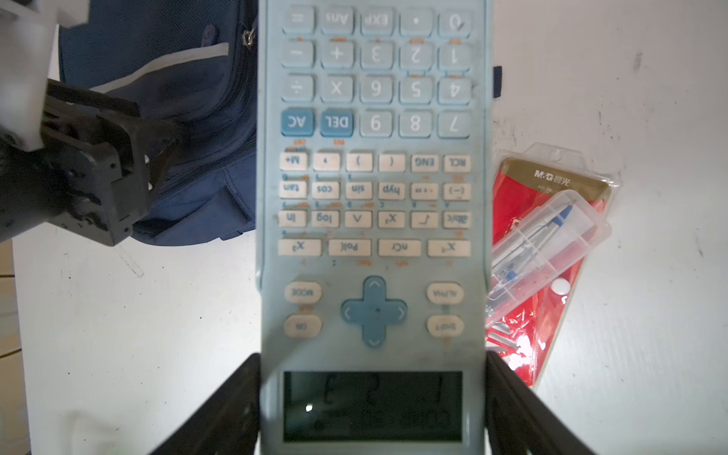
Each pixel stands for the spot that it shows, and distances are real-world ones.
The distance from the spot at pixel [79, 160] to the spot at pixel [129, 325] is 29.7 cm.
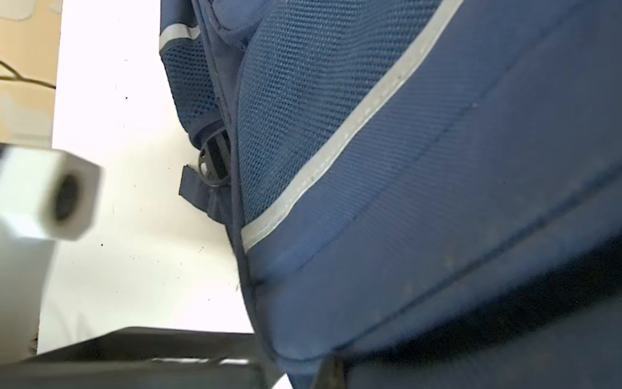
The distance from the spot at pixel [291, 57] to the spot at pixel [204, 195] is 20.4 cm.
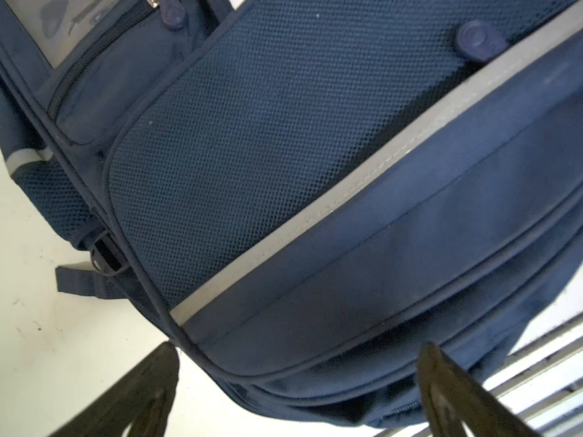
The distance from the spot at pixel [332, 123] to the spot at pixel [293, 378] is 12.4 cm.
